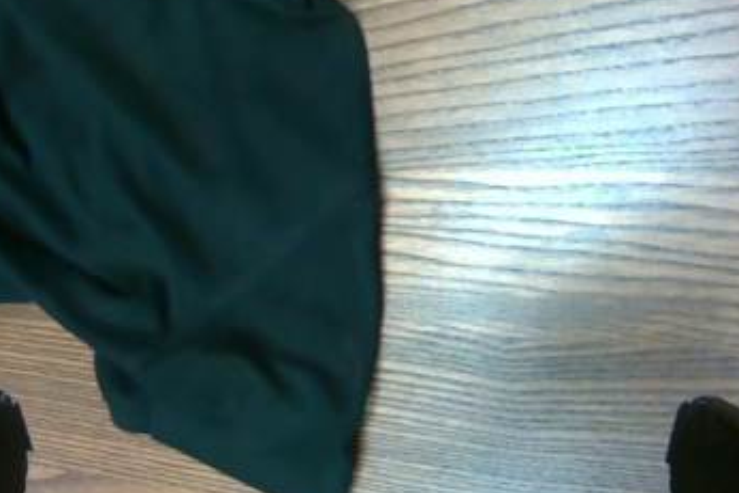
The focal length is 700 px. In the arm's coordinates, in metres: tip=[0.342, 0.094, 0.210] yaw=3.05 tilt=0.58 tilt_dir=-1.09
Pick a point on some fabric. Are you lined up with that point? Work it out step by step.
Fabric: at (26, 103)
Where the gripper would land: (516, 284)
Offset right in the picture ≈ -0.267 m
Offset up in the picture ≈ 0.089 m
Picture right, in the arm's axes = (cos(yaw), sin(yaw)) = (cos(3.05), sin(3.05)) = (-0.996, 0.091)
Picture up, in the arm's axes = (-sin(yaw), cos(yaw)) = (-0.091, -0.996)
Move = offset right × picture right + offset up × picture up = -0.267 × (-0.996, 0.091) + 0.089 × (-0.091, -0.996) = (0.258, -0.113) m
New position = tip + move = (0.342, 0.094) + (0.258, -0.113) = (0.600, -0.019) m
Distance to move = √(0.258² + (-0.113)²) = 0.282 m
Lined up (within 0.02 m)? 0.282 ≥ 0.02, so no
